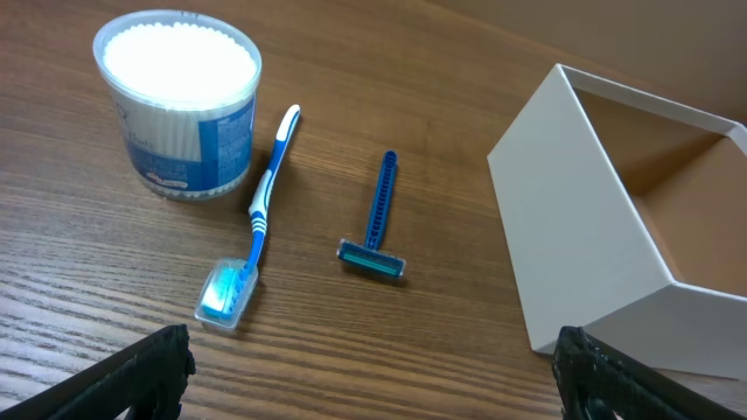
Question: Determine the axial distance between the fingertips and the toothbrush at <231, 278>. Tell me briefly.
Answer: That'd be 9.6 centimeters.

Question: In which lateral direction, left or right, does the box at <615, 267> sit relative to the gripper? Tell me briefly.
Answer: Right, judging by the image.

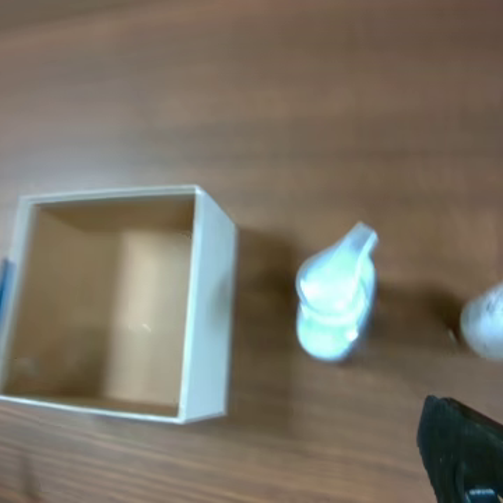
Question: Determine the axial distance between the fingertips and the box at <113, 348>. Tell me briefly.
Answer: That'd be 31.9 centimeters.

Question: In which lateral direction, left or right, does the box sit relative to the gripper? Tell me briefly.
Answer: Left, judging by the image.

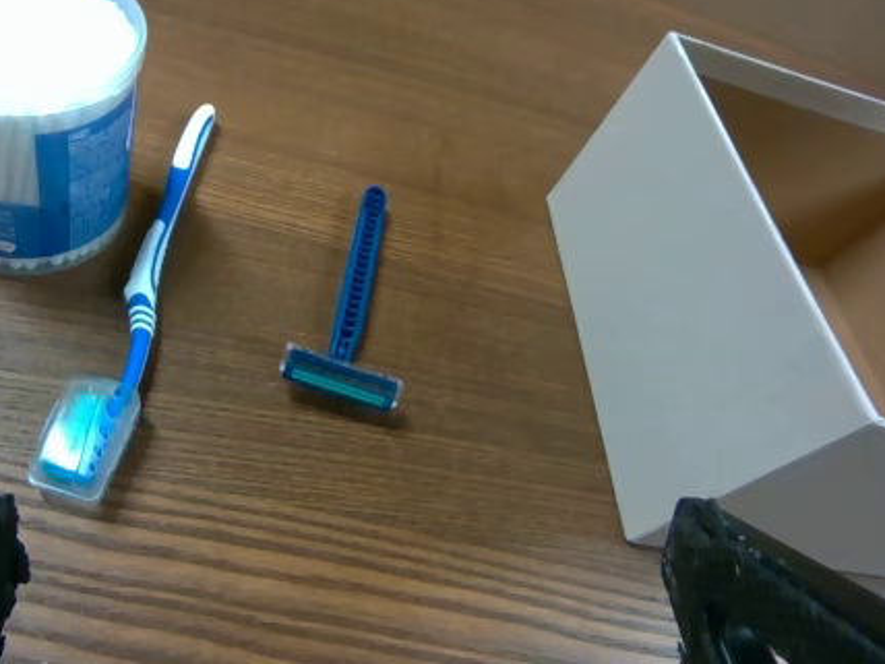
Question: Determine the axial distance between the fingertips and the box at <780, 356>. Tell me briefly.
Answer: That'd be 9.7 centimeters.

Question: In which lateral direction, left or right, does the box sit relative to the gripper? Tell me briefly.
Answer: Right, judging by the image.

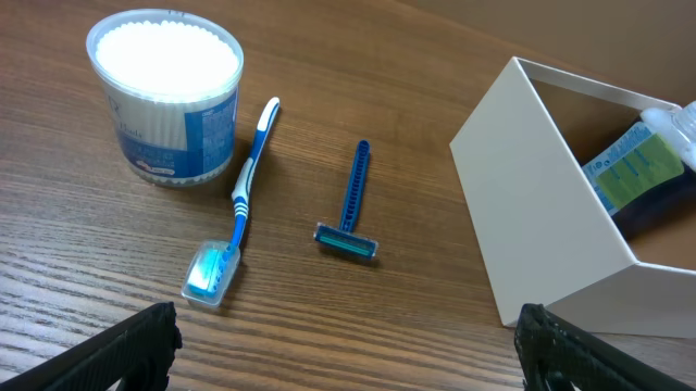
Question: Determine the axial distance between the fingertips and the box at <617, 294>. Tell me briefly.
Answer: That'd be 8.2 centimeters.

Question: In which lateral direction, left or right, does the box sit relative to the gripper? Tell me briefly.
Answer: Right, judging by the image.

